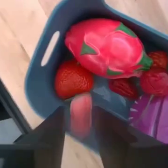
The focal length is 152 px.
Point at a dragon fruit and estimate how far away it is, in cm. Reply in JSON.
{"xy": [107, 46], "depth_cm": 11.4}
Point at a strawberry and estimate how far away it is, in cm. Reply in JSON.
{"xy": [73, 79], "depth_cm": 14.0}
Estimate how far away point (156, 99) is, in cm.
12.1
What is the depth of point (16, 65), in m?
0.200
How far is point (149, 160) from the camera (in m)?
0.046
